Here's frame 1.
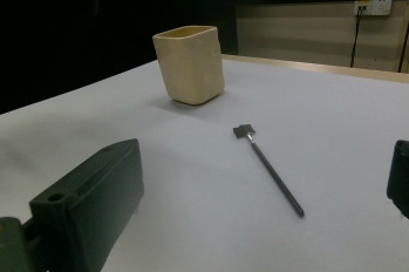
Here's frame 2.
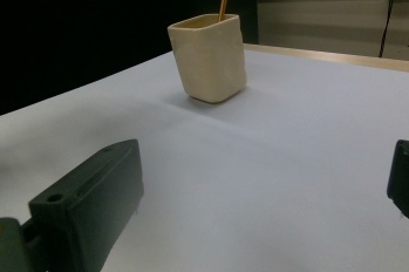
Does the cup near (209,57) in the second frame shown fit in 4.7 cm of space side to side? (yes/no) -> No.
